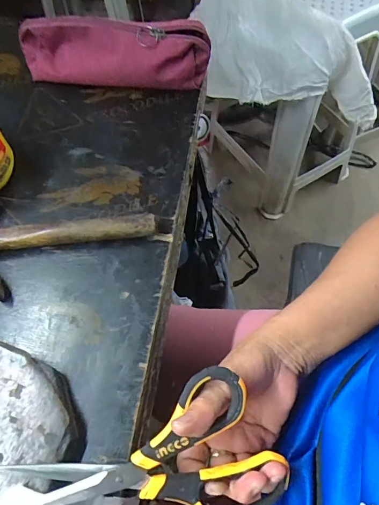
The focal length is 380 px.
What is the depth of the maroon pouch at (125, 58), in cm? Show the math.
Opposite edges: (20, 48), (210, 54)
Real size ≈ 23.4 cm
Size in the image = √((210 − 20)² + (54 − 48)²) = 190 px
Distance from the camera = focal length × real size ÷ size in the image = 380 × 23.4 ÷ 190 = 46.8 cm
